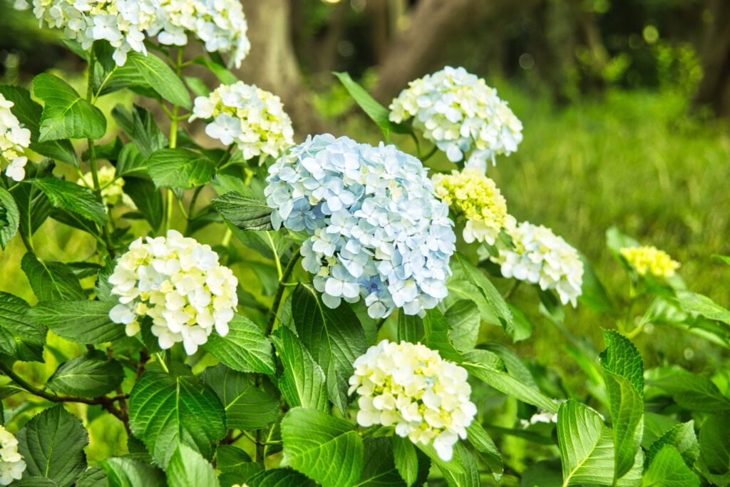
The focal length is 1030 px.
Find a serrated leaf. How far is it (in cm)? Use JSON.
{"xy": [175, 414], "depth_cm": 87.5}
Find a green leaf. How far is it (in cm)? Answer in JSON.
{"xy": [624, 397], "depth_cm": 89.9}
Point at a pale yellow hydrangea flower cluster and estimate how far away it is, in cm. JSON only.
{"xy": [175, 290], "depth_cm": 85.5}
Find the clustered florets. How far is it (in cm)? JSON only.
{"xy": [364, 223], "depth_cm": 88.9}
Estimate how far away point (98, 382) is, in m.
1.024
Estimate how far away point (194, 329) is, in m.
0.870
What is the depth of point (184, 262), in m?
0.859
